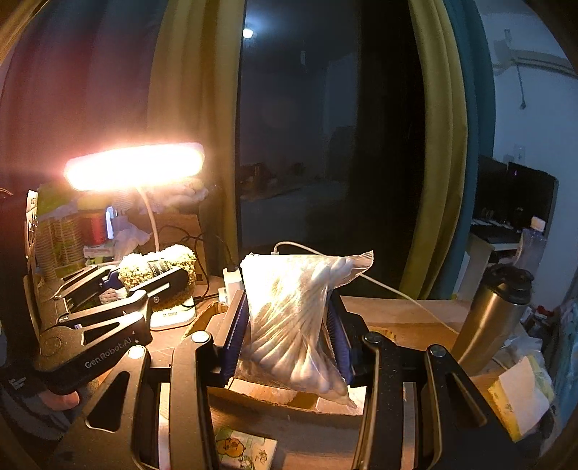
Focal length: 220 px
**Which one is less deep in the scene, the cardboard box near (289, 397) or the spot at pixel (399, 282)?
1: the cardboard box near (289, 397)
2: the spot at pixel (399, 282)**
1

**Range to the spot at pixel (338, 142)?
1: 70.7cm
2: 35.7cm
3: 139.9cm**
1

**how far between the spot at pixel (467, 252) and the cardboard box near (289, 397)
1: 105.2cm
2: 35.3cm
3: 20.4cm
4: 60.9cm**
1

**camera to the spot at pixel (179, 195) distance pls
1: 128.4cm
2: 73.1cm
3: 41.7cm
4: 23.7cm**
3

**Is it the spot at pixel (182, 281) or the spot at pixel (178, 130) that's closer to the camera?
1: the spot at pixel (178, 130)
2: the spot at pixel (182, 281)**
2

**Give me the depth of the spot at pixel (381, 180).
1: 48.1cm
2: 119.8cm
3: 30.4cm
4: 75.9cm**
4

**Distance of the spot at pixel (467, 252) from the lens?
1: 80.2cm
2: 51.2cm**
1

